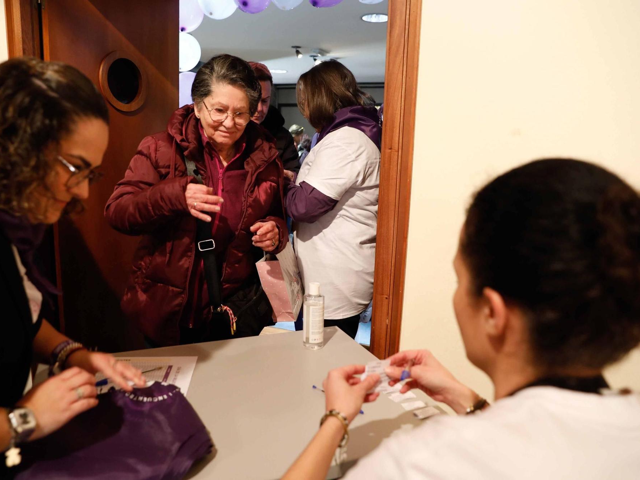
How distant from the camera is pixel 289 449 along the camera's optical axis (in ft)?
3.08

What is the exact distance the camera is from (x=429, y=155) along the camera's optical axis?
1.61m

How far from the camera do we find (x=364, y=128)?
6.04 feet

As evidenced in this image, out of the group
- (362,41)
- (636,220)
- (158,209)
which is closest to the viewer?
(636,220)

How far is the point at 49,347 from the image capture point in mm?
1023

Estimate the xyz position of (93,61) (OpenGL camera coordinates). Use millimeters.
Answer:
(-1038, 821, -2131)

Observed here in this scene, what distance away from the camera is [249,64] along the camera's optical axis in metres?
1.86

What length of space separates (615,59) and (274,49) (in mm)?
6532

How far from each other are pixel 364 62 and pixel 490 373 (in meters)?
8.23

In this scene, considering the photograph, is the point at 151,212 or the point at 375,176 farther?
the point at 375,176

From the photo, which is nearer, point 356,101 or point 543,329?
point 543,329

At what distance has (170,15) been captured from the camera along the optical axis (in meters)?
2.56

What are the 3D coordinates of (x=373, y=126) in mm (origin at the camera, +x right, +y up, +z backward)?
(210, 447, -1857)

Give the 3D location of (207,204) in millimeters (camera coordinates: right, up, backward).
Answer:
(-347, 109, -1440)

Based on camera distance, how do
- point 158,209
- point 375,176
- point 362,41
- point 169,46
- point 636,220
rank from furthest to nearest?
point 362,41
point 169,46
point 375,176
point 158,209
point 636,220

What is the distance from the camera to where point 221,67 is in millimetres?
1575

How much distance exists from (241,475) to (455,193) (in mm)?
1141

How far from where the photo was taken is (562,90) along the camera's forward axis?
1.53 metres

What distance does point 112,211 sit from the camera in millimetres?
1526

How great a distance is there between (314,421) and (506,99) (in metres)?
1.18

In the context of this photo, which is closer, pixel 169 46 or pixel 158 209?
pixel 158 209

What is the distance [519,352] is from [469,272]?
0.14 metres

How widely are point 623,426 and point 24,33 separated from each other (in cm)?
215
